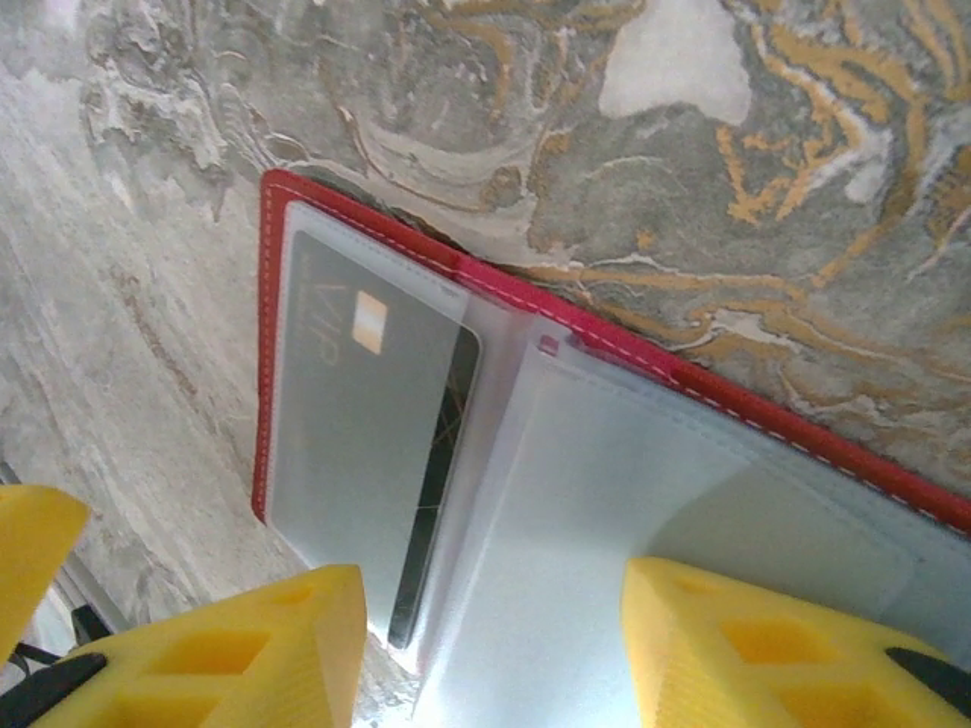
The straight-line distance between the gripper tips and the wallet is 2.7cm.
